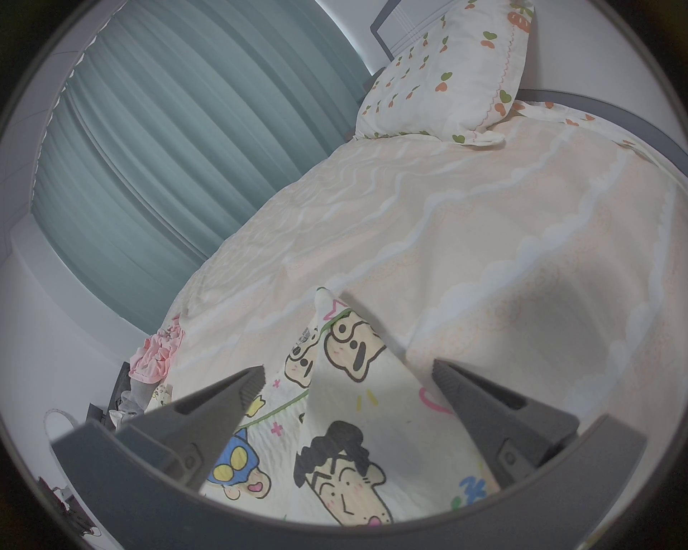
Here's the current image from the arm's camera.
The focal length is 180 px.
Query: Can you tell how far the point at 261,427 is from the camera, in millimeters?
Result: 89 mm.
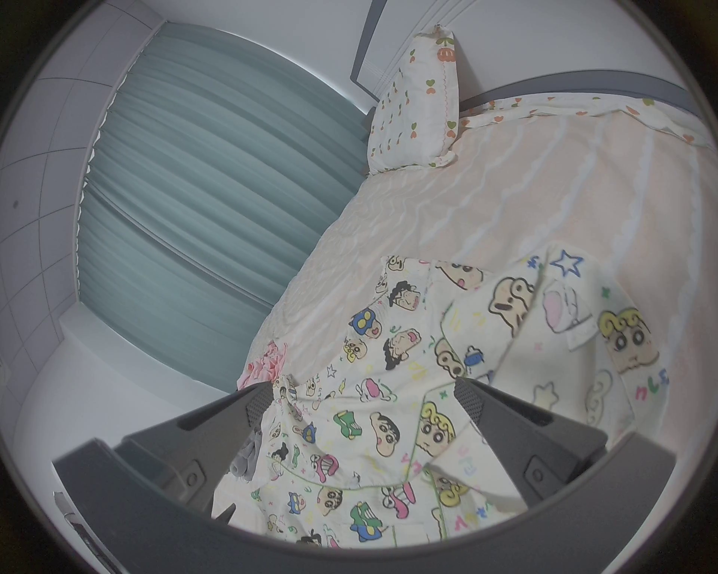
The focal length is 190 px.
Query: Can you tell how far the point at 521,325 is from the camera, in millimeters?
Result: 131 mm.
